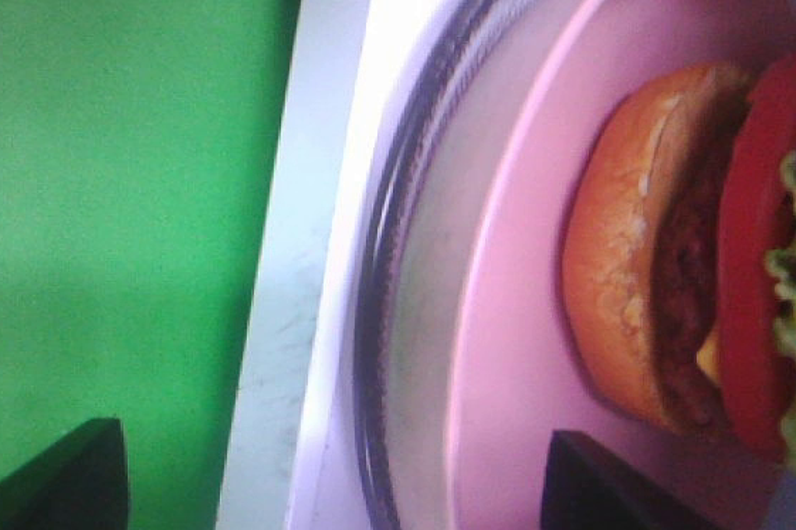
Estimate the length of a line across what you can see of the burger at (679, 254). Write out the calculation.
True size ≈ 9.2 cm
Opposite edges: (679, 70), (679, 431)
Size in pixels = 431 - 70 = 361 px
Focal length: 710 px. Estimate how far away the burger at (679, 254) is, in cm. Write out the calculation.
Depth = focal length × true size / size in pixels = 710 × 9.2 / 361 = 18.1 cm
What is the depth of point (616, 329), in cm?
17.8
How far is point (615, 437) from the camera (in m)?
0.22
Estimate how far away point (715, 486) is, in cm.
24.6
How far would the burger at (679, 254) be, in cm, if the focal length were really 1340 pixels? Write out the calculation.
Depth = focal length × true size / size in pixels = 1340 × 9.2 / 361 = 34.1 cm
